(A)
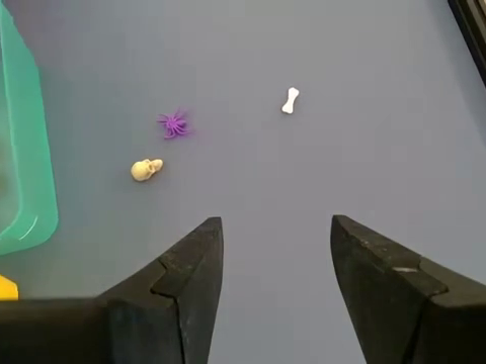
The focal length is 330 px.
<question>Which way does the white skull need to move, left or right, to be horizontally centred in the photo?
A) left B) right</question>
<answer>B) right</answer>
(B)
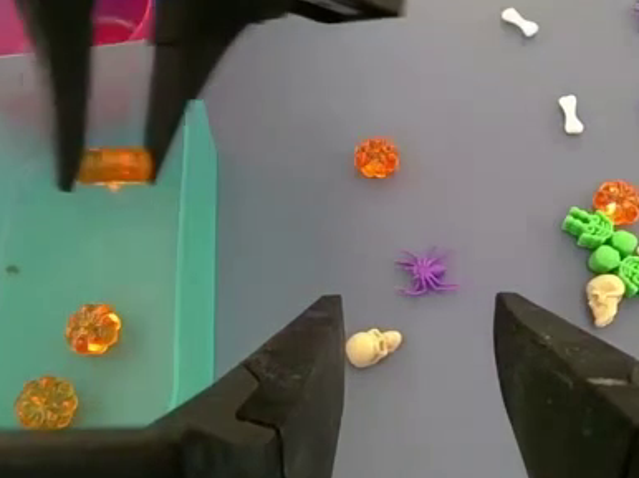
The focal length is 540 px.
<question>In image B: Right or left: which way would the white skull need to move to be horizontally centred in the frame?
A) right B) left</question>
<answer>B) left</answer>
